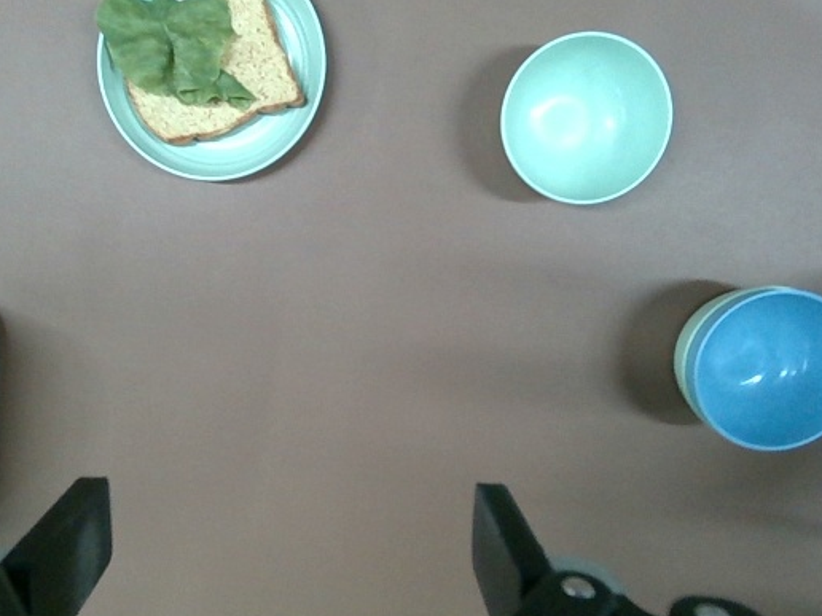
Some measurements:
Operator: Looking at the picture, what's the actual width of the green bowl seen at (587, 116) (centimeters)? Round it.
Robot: That'd be about 13 cm.
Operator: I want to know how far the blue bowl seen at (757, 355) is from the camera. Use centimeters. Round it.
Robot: It's 54 cm away.
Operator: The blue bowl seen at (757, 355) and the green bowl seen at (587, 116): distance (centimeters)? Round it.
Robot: That's roughly 26 cm.
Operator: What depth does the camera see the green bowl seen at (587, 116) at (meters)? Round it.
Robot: It's 0.53 m away.
